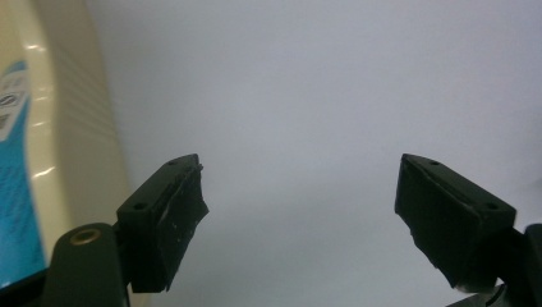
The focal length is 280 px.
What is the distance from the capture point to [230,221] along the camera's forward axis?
0.284 m

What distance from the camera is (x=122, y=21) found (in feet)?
0.880

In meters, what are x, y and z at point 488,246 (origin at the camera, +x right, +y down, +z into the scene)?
(0.053, 0.022, 0.067)

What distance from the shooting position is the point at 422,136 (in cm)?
33.6

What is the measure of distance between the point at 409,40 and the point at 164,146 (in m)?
0.311

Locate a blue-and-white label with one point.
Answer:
[17,186]

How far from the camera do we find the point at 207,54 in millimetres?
285

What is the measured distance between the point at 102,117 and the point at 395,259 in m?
0.340

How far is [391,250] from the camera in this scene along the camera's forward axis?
12.70 inches

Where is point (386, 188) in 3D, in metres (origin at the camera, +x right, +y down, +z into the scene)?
(0.135, 0.041, 0.323)

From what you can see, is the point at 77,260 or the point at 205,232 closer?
the point at 77,260

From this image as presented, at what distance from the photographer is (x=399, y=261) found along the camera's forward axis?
324mm

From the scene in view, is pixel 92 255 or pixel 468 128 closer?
pixel 92 255

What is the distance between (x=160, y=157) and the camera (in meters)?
0.271

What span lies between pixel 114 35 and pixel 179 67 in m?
0.067

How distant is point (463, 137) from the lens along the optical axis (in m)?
0.349

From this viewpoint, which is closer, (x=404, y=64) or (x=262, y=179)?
(x=262, y=179)

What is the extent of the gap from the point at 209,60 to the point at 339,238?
23.7 cm
